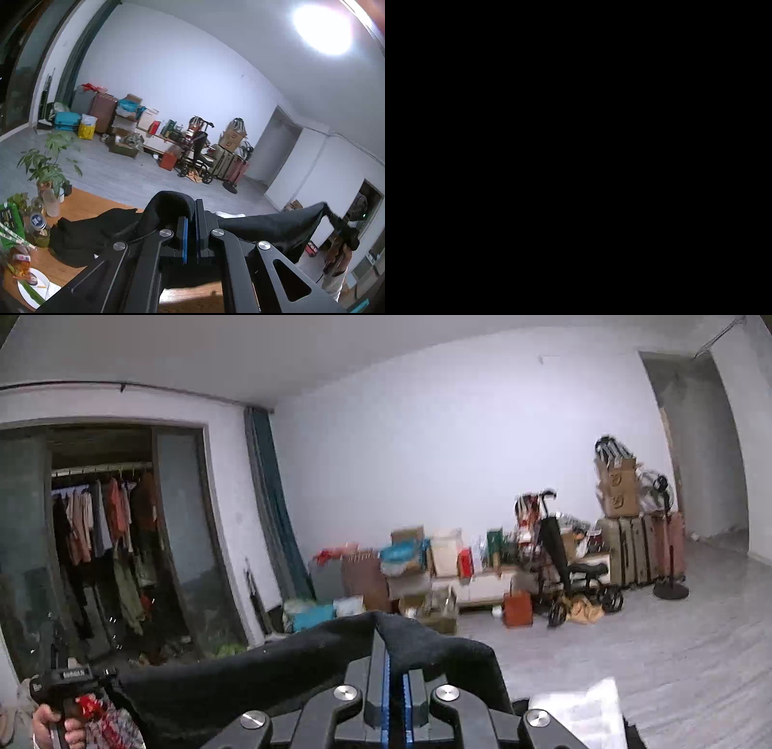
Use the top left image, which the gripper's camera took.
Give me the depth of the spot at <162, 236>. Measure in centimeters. 7.5 centimeters
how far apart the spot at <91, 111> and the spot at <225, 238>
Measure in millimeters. 2771 millimeters
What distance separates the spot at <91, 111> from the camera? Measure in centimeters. 200.7 centimeters
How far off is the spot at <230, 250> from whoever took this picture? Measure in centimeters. 6.3 centimeters
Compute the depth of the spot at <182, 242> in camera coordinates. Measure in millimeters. 74 millimeters
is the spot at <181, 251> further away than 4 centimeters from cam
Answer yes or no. yes
